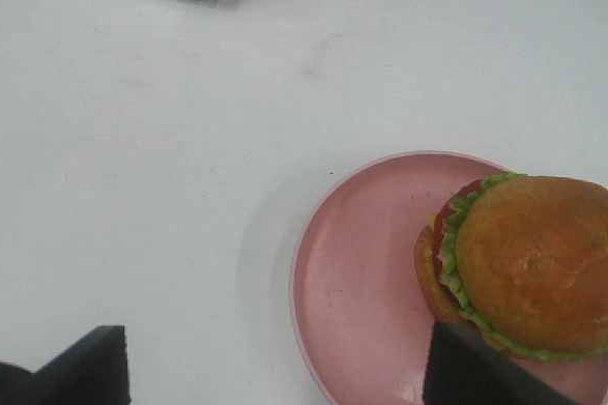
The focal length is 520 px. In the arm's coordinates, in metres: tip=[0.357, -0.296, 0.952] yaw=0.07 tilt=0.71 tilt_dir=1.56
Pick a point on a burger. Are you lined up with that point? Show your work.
Burger: pixel (520, 270)
Where the gripper would land if it went straight down: (244, 396)
Gap right in the image ≈ 0.133 m
Gap up in the image ≈ 0.057 m
Image right, in the arm's axes = (cos(yaw), sin(yaw)) = (cos(0.07), sin(0.07)) = (0.998, 0.070)
Image up, in the arm's axes = (-sin(yaw), cos(yaw)) = (-0.070, 0.998)
Move = gap right × image right + gap up × image up = 0.133 × (0.998, 0.070) + 0.057 × (-0.070, 0.998) = (0.129, 0.066) m
Target = tip + move = (0.357, -0.296) + (0.129, 0.066) = (0.486, -0.230) m
Distance to move = √(0.129² + 0.066²) = 0.145 m
Lined up (within 0.02 m)? 0.145 ≥ 0.02, so no
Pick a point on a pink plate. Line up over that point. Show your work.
Pink plate: pixel (359, 321)
Where the gripper would land if it went straight down: (244, 396)
Gap right in the image ≈ 0.074 m
Gap up in the image ≈ 0.047 m
Image right, in the arm's axes = (cos(yaw), sin(yaw)) = (cos(0.07), sin(0.07)) = (0.998, 0.070)
Image up, in the arm's axes = (-sin(yaw), cos(yaw)) = (-0.070, 0.998)
Move = gap right × image right + gap up × image up = 0.074 × (0.998, 0.070) + 0.047 × (-0.070, 0.998) = (0.071, 0.052) m
Target = tip + move = (0.357, -0.296) + (0.071, 0.052) = (0.428, -0.244) m
Distance to move = √(0.071² + 0.052²) = 0.088 m
Lined up to begin with (within 0.02 m)? 0.088 ≥ 0.02, so no
